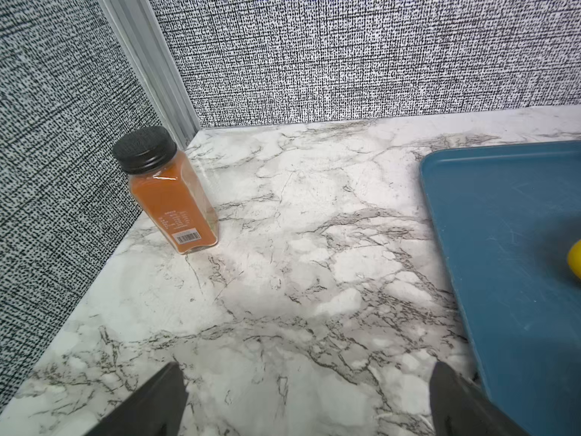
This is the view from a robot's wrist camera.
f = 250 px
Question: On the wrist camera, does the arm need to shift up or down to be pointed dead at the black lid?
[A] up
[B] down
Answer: A

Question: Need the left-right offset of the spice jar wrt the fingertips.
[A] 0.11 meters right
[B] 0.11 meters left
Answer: B

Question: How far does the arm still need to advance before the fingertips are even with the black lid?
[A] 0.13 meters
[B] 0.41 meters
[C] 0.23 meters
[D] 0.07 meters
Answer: A

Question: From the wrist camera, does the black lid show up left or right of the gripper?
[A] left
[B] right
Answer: A

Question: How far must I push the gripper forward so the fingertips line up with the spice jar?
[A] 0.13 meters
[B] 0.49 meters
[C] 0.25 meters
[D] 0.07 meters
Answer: A

